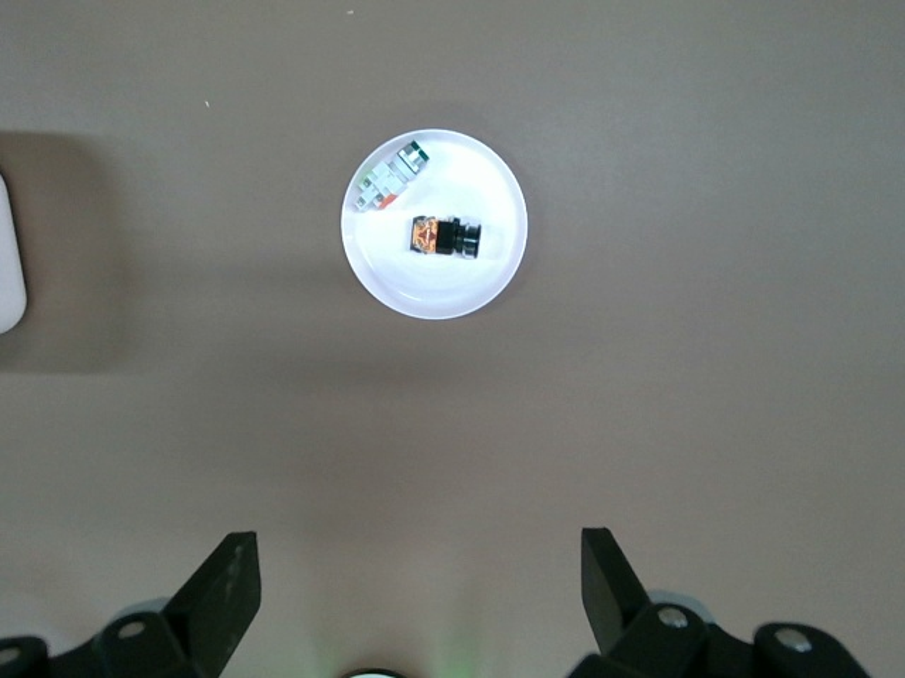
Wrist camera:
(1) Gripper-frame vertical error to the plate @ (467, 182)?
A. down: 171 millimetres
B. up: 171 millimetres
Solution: B.
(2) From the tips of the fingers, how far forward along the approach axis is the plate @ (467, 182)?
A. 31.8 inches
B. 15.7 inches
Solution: B.
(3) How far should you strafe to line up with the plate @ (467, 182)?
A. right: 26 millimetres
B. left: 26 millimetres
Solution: A.
